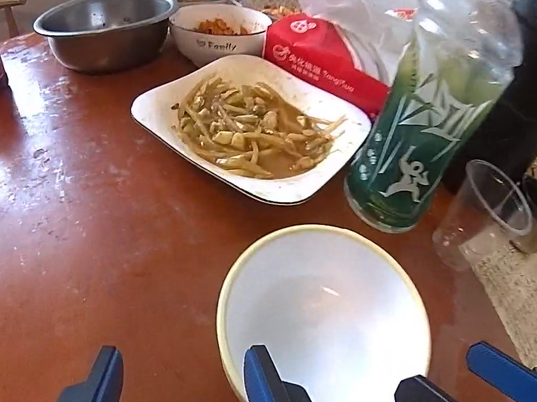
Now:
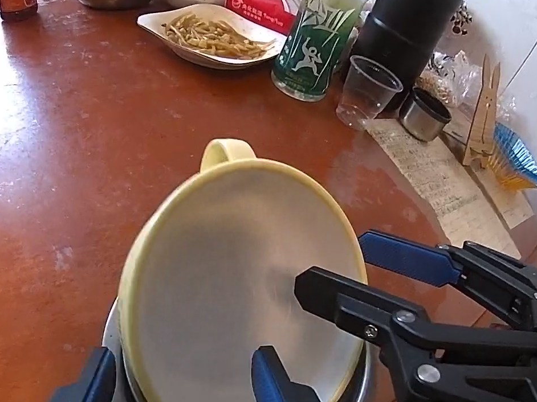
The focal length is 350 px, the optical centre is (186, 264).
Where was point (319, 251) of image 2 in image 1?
out of view
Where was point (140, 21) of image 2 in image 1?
[138, 110]
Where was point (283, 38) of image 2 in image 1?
[358, 118]
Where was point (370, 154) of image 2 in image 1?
[475, 315]
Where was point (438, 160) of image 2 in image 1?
out of view
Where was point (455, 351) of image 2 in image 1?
on the gripper
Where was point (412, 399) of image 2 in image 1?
on the gripper
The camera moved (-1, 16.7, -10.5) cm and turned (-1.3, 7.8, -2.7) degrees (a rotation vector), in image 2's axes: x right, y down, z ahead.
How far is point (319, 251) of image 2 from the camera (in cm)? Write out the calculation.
Same point in image 1: out of view, so can't triangulate
Estimated depth ≈ 14.8 cm
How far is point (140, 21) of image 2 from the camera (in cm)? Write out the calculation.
Same point in image 1: (138, 110)
Lens distortion: too large to triangulate
Estimated depth ≈ 34.4 cm
